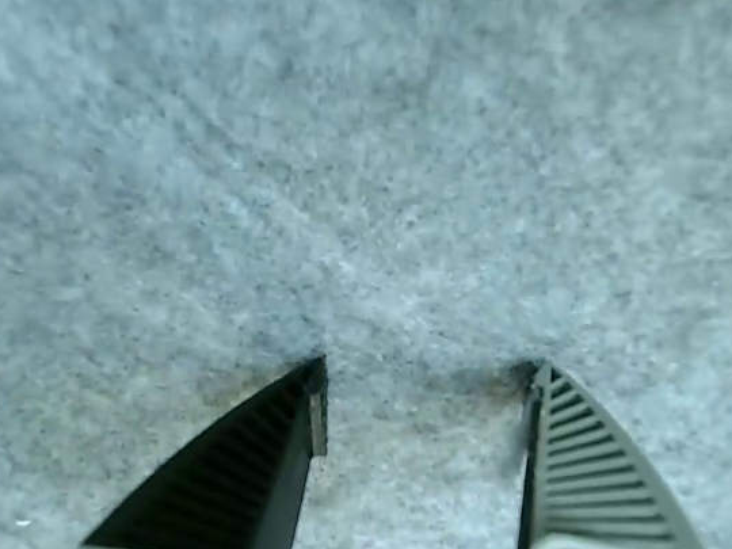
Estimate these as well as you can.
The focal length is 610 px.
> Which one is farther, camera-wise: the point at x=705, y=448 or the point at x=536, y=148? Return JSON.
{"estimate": "point at x=705, y=448"}
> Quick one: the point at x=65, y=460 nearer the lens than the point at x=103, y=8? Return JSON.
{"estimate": false}
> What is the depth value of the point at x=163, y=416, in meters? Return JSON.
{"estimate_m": 0.159}
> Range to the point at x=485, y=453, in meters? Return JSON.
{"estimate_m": 0.162}
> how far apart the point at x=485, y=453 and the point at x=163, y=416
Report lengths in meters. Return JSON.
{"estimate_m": 0.086}
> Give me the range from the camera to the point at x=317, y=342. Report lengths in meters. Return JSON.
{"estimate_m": 0.150}
